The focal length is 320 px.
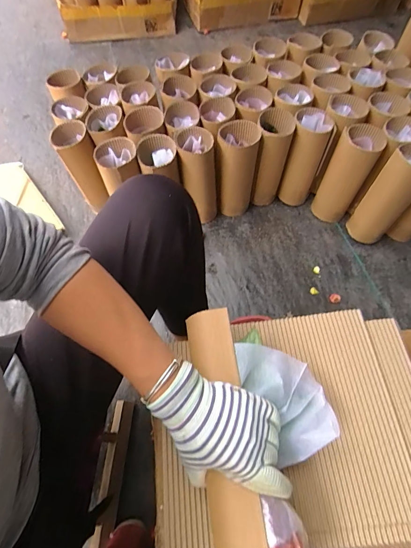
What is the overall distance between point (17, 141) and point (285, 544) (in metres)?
1.269

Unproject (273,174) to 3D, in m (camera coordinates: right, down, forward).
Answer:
(0.179, -0.263, 0.847)

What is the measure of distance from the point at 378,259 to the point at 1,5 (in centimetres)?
205.5

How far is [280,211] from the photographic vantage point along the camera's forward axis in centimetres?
92.8

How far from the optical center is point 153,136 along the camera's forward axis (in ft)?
2.412

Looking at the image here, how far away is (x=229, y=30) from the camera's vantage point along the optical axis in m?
1.311

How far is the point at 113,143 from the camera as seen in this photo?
74.5 cm

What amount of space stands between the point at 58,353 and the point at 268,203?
0.709 meters

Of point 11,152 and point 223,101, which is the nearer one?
point 223,101

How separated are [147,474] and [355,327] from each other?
0.526 m

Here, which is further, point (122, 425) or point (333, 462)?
point (122, 425)

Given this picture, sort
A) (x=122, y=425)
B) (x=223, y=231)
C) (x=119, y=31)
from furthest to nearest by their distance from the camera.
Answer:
(x=119, y=31)
(x=223, y=231)
(x=122, y=425)

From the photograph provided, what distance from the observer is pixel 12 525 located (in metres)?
0.311

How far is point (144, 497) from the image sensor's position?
0.642 metres

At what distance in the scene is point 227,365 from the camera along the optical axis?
1.246 feet

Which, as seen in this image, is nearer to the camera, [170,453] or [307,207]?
[170,453]

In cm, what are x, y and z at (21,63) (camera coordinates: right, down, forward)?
(-75.0, -85.5, 130.7)

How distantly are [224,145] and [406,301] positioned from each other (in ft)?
1.882

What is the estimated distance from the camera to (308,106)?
2.498 ft

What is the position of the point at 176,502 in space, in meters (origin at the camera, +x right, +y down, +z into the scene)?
(-0.035, 0.274, 0.386)

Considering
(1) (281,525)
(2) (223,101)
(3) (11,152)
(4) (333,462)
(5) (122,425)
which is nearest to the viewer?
(1) (281,525)

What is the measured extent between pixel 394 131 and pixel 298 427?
71.8 centimetres

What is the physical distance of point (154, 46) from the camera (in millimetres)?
1331
